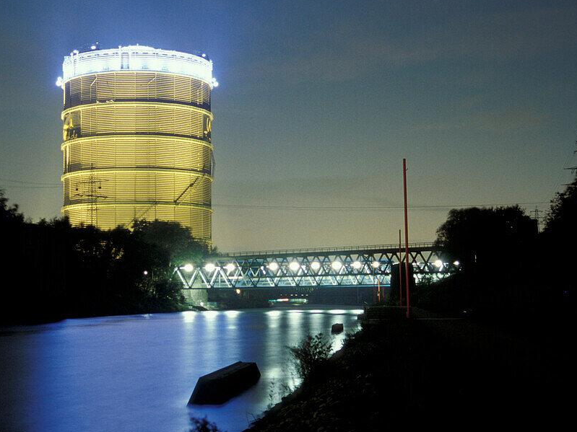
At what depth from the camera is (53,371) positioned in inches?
850

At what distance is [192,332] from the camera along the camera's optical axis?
148 ft

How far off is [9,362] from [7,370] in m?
2.67

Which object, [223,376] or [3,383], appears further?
[3,383]

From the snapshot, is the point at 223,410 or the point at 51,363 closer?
the point at 223,410

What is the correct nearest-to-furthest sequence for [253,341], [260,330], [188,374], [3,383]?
1. [3,383]
2. [188,374]
3. [253,341]
4. [260,330]

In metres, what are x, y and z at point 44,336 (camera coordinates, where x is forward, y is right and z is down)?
(39.42, -13.37, 6.61)

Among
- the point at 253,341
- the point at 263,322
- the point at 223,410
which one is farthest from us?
the point at 263,322

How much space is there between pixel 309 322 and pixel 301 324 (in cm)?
561

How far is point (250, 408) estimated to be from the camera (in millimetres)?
13650

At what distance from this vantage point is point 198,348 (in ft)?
105

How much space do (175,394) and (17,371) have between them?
675cm

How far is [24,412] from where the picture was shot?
45.2 feet

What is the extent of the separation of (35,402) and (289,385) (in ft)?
18.3

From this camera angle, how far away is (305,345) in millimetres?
16301

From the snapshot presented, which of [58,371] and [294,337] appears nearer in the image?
[58,371]

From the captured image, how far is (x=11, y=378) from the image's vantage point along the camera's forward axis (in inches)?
769

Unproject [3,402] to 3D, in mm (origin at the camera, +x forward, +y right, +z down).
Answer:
(15015, -5941, 3908)

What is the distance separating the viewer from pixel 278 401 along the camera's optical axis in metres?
14.2

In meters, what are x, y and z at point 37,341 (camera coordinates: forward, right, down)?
(35.07, -12.25, 6.13)

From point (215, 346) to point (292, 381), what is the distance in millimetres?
16113

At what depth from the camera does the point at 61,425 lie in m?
12.6

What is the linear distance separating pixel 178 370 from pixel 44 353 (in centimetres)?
800
